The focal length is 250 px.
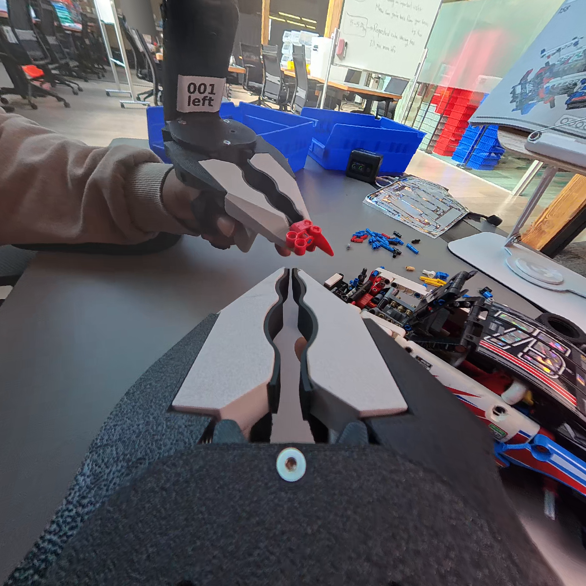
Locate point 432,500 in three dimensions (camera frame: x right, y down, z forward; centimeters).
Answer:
(2.6, 3.8, 4.5)

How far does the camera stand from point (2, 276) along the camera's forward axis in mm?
319

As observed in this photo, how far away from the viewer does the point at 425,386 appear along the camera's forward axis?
0.070 metres

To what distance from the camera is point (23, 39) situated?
2.833m

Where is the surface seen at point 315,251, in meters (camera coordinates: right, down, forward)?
(0.032, -0.059, 0.352)

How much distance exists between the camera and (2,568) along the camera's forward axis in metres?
0.116

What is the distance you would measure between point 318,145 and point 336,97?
320.3 centimetres

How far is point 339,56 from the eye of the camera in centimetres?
236.6

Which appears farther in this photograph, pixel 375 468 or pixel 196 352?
pixel 196 352

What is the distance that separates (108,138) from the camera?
2.649 metres

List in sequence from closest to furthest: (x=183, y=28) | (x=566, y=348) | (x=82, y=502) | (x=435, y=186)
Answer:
(x=82, y=502)
(x=183, y=28)
(x=566, y=348)
(x=435, y=186)

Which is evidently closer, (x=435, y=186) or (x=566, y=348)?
(x=566, y=348)

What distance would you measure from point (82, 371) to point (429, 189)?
2.151ft

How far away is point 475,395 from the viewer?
0.550 ft

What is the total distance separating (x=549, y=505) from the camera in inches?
5.97

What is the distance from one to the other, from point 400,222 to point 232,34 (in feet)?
1.253

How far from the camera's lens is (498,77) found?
11.148 feet

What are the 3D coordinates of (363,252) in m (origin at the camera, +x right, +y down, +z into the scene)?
(0.105, -0.061, 0.368)

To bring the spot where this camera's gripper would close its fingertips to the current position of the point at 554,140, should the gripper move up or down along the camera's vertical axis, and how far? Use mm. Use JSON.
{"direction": "up", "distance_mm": 170}

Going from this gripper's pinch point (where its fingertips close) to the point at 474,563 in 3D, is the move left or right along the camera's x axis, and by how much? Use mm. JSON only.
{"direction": "right", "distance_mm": 28}

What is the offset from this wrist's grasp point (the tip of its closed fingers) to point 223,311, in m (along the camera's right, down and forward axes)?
(-0.028, 0.022, -0.055)

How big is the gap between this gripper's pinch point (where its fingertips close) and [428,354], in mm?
121

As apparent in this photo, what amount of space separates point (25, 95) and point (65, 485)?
5.224m

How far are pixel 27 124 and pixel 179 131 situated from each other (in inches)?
7.82

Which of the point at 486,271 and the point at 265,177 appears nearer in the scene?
the point at 265,177

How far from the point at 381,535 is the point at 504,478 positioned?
8.18 inches

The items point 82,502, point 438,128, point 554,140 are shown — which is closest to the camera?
point 82,502
